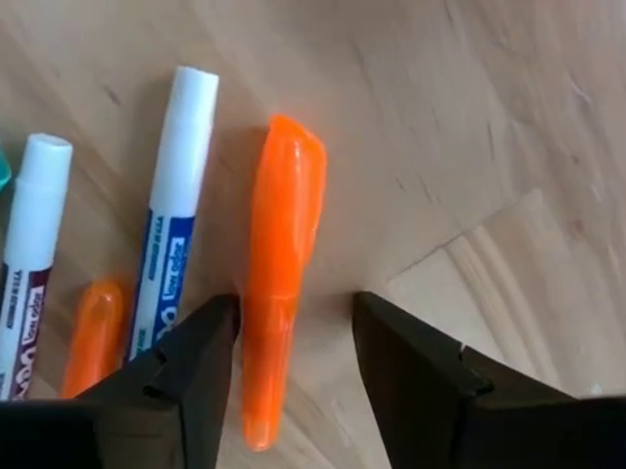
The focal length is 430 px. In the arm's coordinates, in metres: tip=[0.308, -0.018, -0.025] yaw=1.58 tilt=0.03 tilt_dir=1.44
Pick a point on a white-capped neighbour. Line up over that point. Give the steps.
White-capped neighbour: pixel (173, 197)
Spot straight below the gripper: (297, 310)
Gap right in the image ≈ -0.028 m
Gap up in the image ≈ 0.034 m
Image right, in the arm's axes = (cos(yaw), sin(yaw)) = (cos(1.58), sin(1.58)) = (-0.009, 1.000)
Image up, in the arm's axes = (-sin(yaw), cos(yaw)) = (-1.000, -0.009)
Move = gap right × image right + gap up × image up = -0.028 × (-0.009, 1.000) + 0.034 × (-1.000, -0.009) = (-0.034, -0.028) m
New position = tip + move = (0.308, -0.018) + (-0.034, -0.028) = (0.274, -0.046) m
Distance to move = √((-0.034)² + (-0.028)²) = 0.044 m
Lined up to begin with (within 0.02 m)? 0.044 ≥ 0.02, so no
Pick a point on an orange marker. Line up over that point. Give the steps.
Orange marker: pixel (276, 262)
Spot straight below the gripper: (297, 310)
Gap right in the image ≈ -0.007 m
Gap up in the image ≈ 0.019 m
Image right, in the arm's axes = (cos(yaw), sin(yaw)) = (cos(1.58), sin(1.58)) = (-0.009, 1.000)
Image up, in the arm's axes = (-sin(yaw), cos(yaw)) = (-1.000, -0.009)
Move = gap right × image right + gap up × image up = -0.007 × (-0.009, 1.000) + 0.019 × (-1.000, -0.009) = (-0.019, -0.007) m
New position = tip + move = (0.308, -0.018) + (-0.019, -0.007) = (0.289, -0.025) m
Distance to move = √((-0.019)² + (-0.007)²) = 0.02025 m
Lined up to begin with (within 0.02 m)? 0.02025 ≥ 0.02, so no
